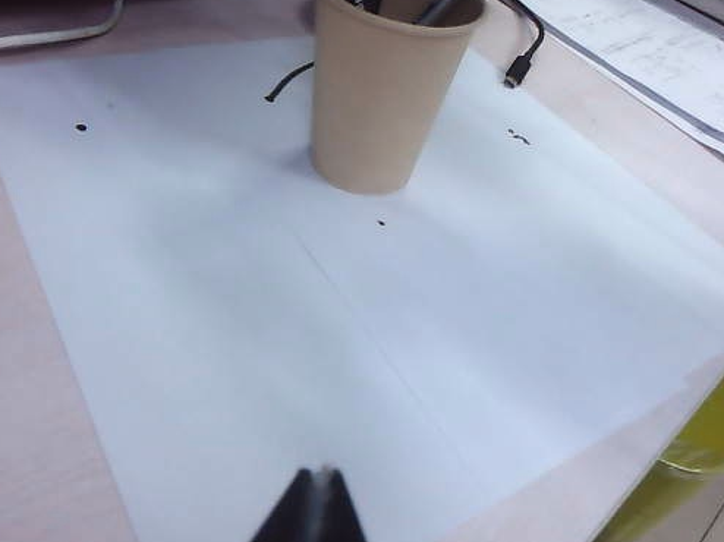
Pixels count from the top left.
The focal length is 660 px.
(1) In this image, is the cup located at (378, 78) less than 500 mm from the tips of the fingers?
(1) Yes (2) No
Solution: 1
